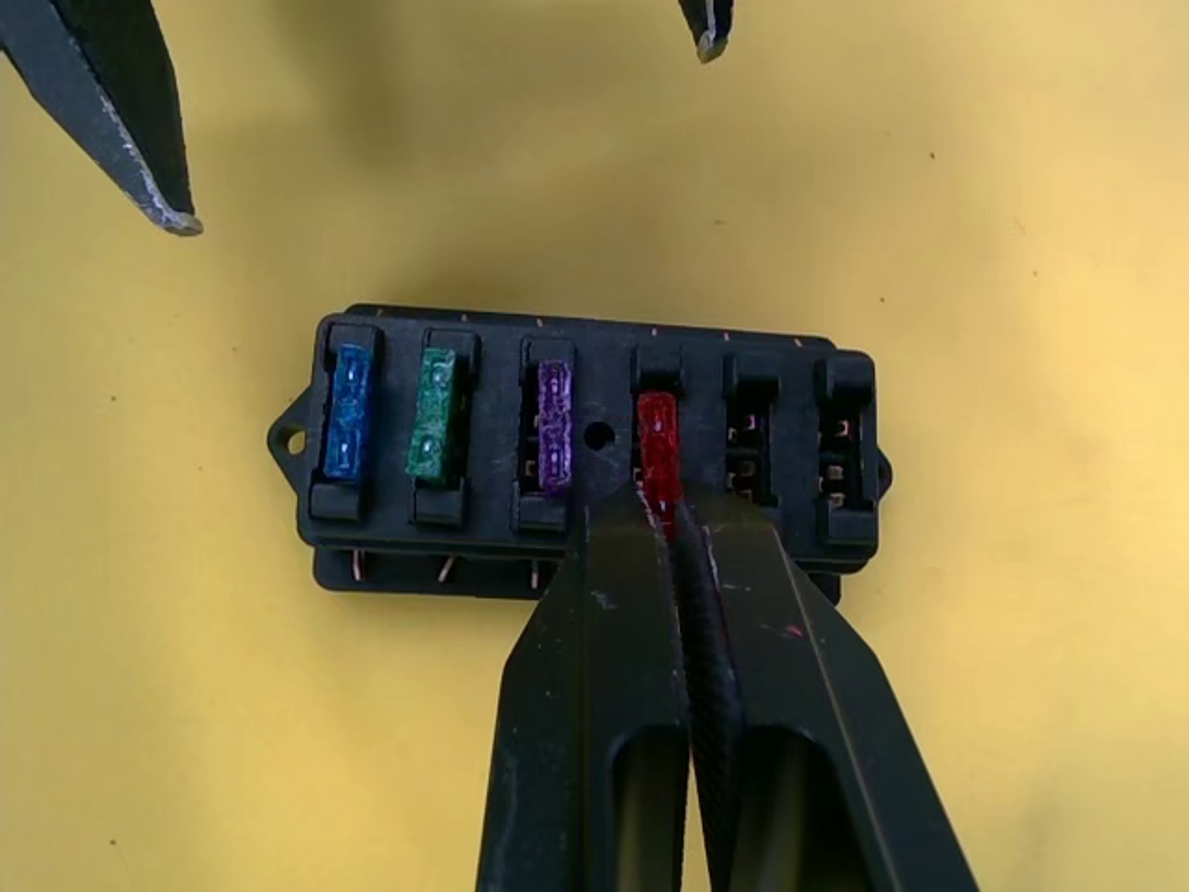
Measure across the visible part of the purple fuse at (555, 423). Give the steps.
Physical size: about 2.1 cm
Endpoints: (555, 361), (555, 495)
Size in pixels = 495 - 361 = 134 px
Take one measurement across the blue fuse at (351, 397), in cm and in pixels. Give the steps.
Physical size: about 2.1 cm
Endpoints: (342, 479), (357, 346)
Size in pixels = sqrt((357 - 342)^2 + (479 - 346)^2) = 134 px
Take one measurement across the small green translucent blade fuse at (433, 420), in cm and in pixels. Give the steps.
Physical size: about 2.1 cm
Endpoints: (425, 481), (444, 350)
Size in pixels = sqrt((444 - 425)^2 + (481 - 350)^2) = 132 px
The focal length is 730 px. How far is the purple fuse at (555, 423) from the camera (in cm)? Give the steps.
Distance = focal length * physical size / size in pixels = 730 * 2.1 / 134 = 11.4 cm
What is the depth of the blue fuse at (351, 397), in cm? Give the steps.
Distance = focal length * physical size / size in pixels = 730 * 2.1 / 134 = 11.4 cm
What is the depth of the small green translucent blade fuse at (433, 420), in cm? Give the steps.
Distance = focal length * physical size / size in pixels = 730 * 2.1 / 132 = 11.6 cm
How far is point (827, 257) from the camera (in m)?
0.15
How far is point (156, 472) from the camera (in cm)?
12.6
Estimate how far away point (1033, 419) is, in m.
0.14
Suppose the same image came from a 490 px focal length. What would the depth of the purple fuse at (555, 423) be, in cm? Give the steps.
Distance = focal length * physical size / size in pixels = 490 * 2.1 / 134 = 7.7 cm
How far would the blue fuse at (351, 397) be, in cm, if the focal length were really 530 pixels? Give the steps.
Distance = focal length * physical size / size in pixels = 530 * 2.1 / 134 = 8.3 cm
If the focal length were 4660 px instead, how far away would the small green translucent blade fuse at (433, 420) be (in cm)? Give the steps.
Distance = focal length * physical size / size in pixels = 4660 * 2.1 / 132 = 74.1 cm
